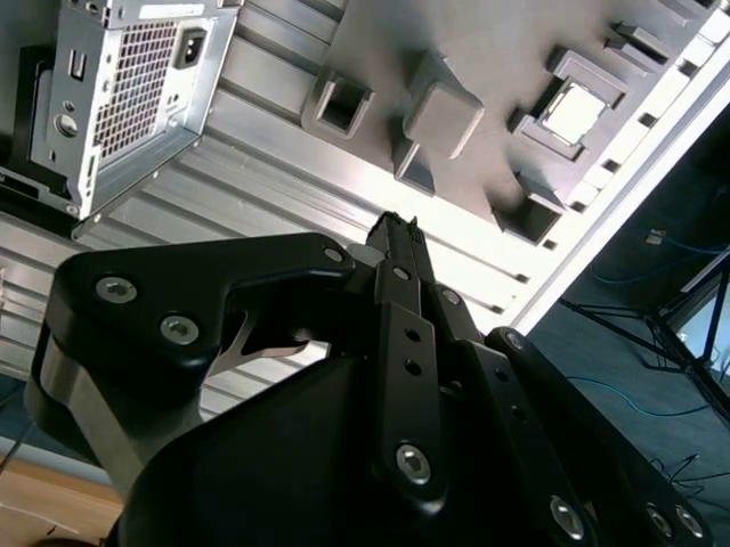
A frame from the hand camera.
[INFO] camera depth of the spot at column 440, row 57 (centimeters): 31.4
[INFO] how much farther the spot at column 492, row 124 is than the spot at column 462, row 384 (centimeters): 24.3
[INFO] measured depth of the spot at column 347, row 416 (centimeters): 7.6
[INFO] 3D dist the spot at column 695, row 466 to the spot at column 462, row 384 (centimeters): 234.8
